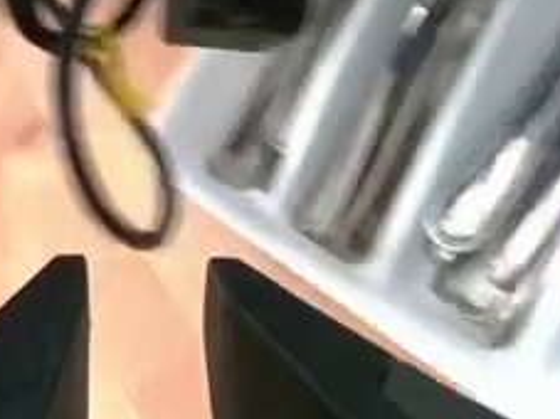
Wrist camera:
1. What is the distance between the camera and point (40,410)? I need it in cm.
6.2 centimeters
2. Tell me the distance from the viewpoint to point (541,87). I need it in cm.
31.8 centimeters
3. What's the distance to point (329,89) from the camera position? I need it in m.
0.352 meters
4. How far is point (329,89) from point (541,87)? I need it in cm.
8.0 centimeters
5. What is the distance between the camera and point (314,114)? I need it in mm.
355 millimeters
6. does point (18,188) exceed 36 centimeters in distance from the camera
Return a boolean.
true
